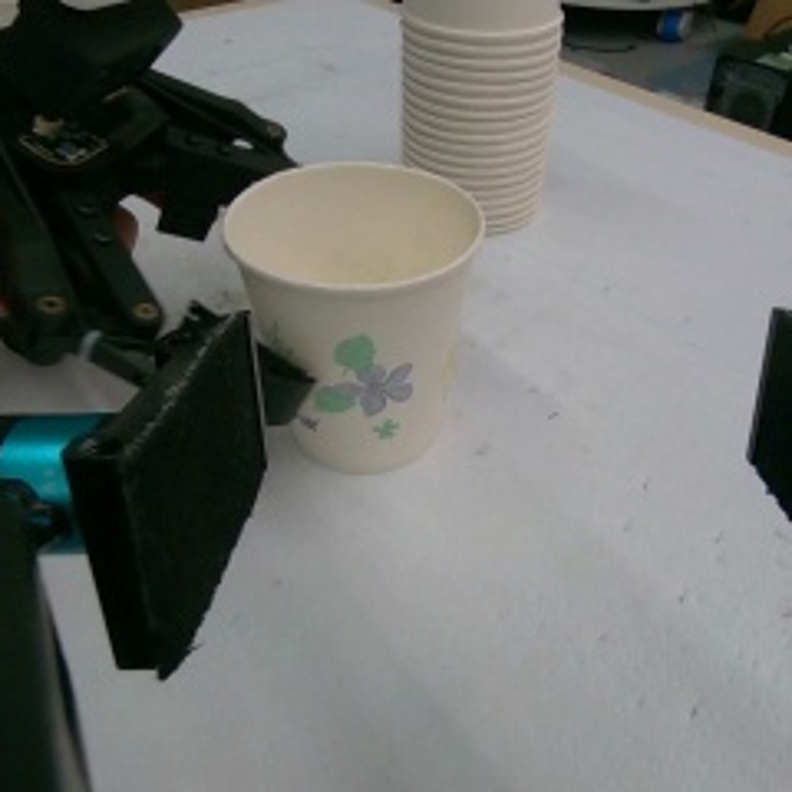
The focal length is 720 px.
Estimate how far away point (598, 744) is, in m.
0.177
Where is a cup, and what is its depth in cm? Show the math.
Location: (351, 235)
Edge pixels: (330, 165), (431, 445)
Size in the image = sqrt((431 - 330)**2 + (445 - 165)**2) = 298 px
Actual size ~ 9.5 cm
Distance = focal length * actual size / size in the image = 720 * 9.5 / 298 = 23.0 cm
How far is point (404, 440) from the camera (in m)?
0.233
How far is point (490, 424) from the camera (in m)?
0.257
